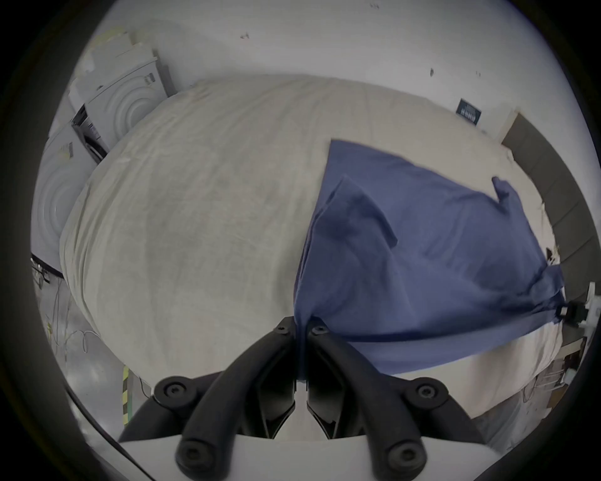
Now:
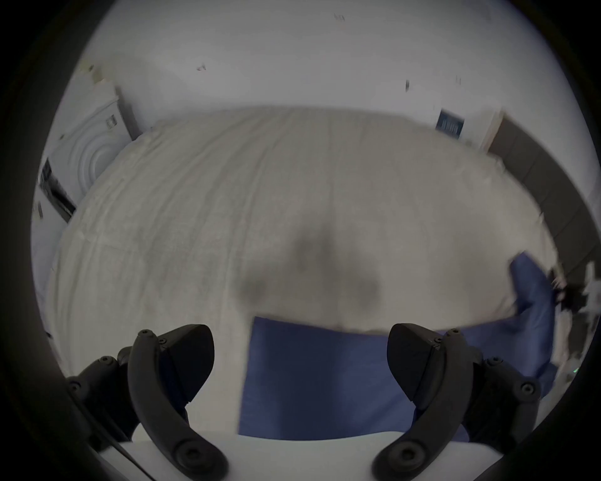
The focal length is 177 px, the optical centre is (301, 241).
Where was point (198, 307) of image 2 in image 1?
[277, 175]
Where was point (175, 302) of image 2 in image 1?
[253, 174]
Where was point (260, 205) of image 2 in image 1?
[321, 127]
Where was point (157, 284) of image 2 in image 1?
[234, 165]
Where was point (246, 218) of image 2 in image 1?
[312, 132]
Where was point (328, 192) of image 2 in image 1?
[368, 128]
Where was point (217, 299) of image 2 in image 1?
[293, 170]
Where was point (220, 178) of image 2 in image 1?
[284, 111]
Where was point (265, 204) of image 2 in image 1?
[325, 127]
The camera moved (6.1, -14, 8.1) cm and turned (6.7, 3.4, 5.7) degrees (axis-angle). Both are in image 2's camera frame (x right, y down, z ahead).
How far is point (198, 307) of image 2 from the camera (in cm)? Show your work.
Same point in image 1: (277, 175)
Lens distortion: too large to triangulate
Estimated depth: about 17.5 cm
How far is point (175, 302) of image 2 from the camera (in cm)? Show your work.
Same point in image 1: (253, 174)
Lens distortion: too large to triangulate
Estimated depth: about 17.6 cm
